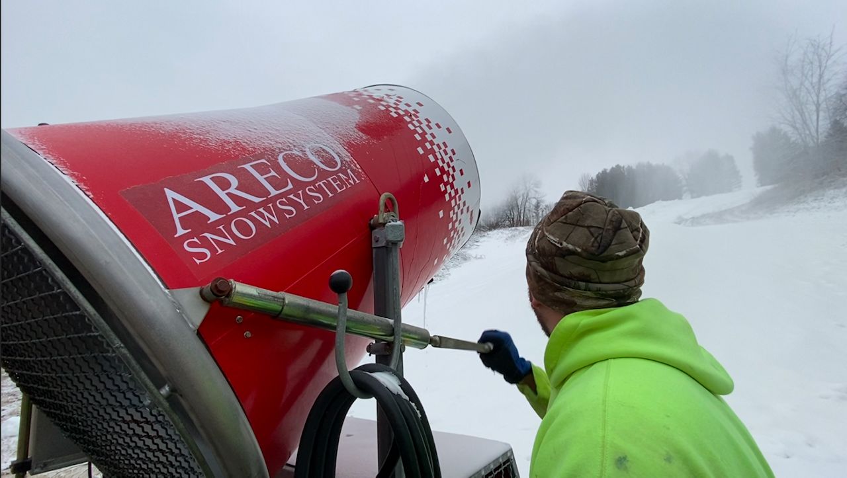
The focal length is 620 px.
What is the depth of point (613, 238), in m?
1.530
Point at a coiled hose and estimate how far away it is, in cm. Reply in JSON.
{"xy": [396, 413], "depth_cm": 141.3}
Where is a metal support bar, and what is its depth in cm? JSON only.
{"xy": [389, 299], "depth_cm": 178.5}
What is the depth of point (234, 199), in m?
1.578
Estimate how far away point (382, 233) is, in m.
1.823
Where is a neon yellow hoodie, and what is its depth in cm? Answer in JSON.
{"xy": [635, 400], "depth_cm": 126.2}
